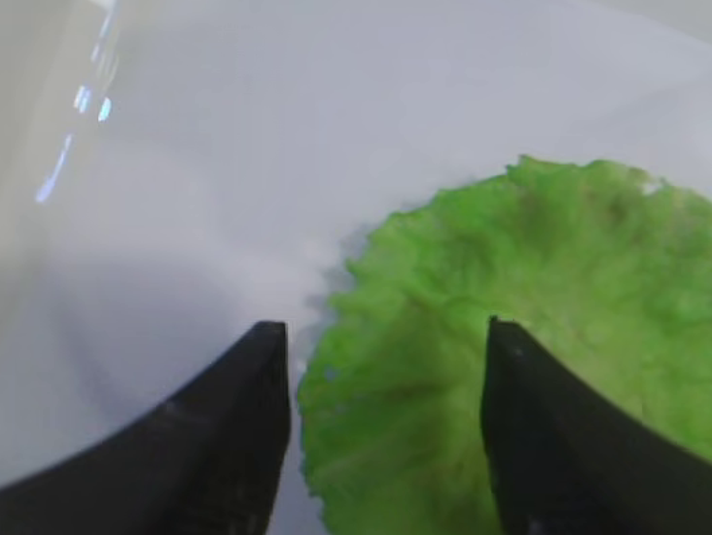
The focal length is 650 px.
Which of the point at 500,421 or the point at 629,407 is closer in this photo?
the point at 500,421

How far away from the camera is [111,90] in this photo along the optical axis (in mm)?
195

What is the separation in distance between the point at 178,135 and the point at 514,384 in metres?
0.132

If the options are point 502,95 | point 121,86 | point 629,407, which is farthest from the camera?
point 121,86

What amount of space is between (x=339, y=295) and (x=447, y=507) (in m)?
0.054

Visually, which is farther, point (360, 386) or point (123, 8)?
point (123, 8)

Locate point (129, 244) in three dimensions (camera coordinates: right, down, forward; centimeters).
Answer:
(-6.4, -0.7, 19.1)

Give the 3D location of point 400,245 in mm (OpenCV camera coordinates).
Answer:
(11, -5, 163)

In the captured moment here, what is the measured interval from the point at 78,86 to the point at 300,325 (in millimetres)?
97

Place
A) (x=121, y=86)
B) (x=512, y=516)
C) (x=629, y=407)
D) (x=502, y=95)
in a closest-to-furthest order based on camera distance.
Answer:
(x=512, y=516), (x=629, y=407), (x=502, y=95), (x=121, y=86)

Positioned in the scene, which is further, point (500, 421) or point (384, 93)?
point (384, 93)

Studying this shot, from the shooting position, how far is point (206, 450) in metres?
0.075

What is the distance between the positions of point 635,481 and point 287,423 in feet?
0.224

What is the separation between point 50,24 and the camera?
196mm

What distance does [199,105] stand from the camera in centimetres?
18.9

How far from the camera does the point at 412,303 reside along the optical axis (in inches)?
6.11

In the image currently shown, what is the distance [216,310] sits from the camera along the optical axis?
185 millimetres

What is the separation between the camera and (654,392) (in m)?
0.144

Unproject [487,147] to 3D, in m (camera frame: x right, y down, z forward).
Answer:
(0.035, -0.032, 0.172)

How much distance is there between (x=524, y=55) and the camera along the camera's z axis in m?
0.172

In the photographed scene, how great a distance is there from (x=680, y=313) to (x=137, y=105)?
6.09 inches

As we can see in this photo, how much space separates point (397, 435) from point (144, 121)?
0.377ft

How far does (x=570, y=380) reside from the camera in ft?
0.306
